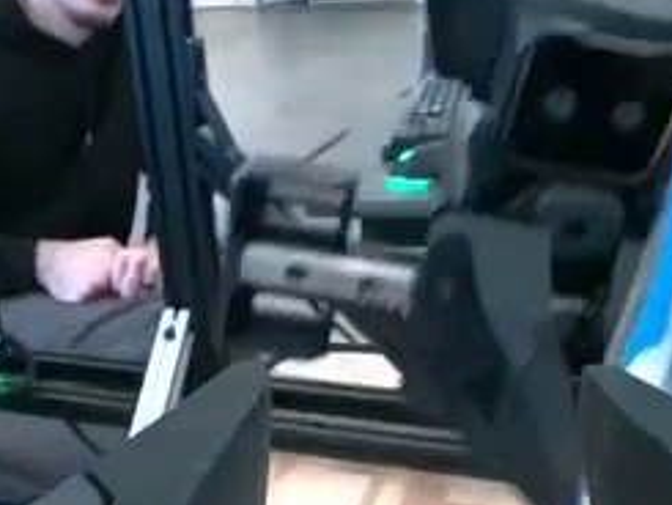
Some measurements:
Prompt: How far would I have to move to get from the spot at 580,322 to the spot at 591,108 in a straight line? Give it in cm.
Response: 5.5 centimetres

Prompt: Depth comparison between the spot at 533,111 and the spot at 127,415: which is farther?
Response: the spot at 127,415

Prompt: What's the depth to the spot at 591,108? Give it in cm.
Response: 22.9 centimetres

